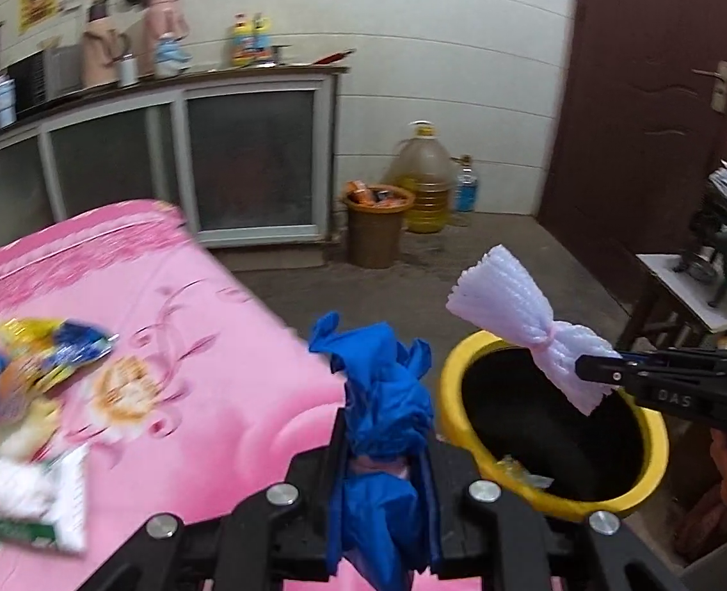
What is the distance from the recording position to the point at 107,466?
0.232m

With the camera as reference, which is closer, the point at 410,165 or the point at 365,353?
the point at 365,353

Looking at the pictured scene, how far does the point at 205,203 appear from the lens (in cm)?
129.4

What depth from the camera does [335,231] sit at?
1422mm

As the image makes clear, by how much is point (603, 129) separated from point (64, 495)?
197.8 cm

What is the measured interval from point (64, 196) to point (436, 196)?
158.1cm

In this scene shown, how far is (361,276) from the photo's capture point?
1.458 meters

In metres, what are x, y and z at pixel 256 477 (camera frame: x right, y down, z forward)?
(-0.075, 0.123, 0.241)

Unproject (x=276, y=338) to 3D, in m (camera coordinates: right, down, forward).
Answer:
(-0.086, 0.041, 0.378)

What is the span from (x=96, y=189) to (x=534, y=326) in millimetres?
1482

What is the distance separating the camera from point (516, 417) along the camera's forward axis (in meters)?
0.504

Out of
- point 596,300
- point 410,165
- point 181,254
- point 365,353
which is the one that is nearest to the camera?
point 365,353

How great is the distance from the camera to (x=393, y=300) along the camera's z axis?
4.424ft

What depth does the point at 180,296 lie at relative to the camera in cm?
41.3

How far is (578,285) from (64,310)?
1.732 metres

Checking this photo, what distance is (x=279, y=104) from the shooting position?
113.6cm

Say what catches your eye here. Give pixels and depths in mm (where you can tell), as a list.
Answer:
- foam net [514, 306]
- pink tablecloth [188, 399]: 298 mm
- brown waste bucket [378, 226]: 1415 mm
- crumpled blue plastic bag [383, 392]: 98 mm
- white packet [18, 495]
- yellow-rimmed bin [652, 450]: 310 mm

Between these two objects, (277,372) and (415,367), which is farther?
(277,372)
